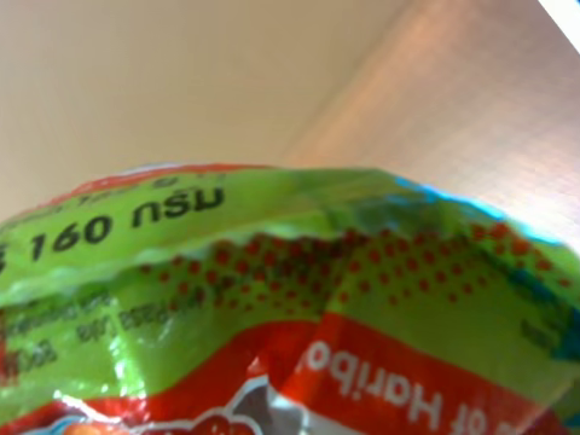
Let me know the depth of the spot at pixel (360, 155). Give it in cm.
37.7 centimeters

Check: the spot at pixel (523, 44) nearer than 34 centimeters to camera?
yep

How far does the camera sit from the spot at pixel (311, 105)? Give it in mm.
400 millimeters

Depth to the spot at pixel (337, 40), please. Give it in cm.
31.8 centimeters

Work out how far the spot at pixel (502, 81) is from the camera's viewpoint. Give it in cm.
24.8 centimeters

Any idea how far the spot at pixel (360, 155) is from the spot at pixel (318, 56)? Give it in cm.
9.9 centimeters

